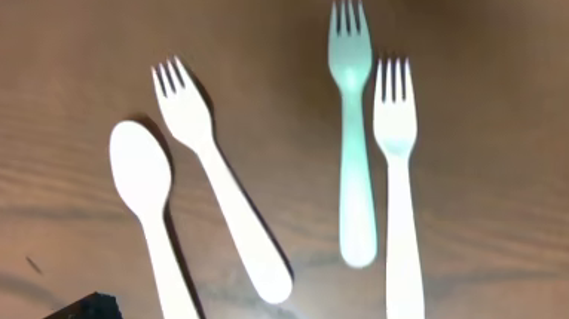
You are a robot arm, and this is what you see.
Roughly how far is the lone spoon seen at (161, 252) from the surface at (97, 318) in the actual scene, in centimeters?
Approx. 21.1 cm.
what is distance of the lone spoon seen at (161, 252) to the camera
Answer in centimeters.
Approx. 30.0 cm.
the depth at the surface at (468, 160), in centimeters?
Approx. 28.2 cm.
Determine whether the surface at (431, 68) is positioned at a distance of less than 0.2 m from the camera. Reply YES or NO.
NO.
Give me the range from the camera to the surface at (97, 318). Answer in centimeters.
Approx. 9.4 cm.
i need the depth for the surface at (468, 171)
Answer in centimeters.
Approx. 28.2 cm.
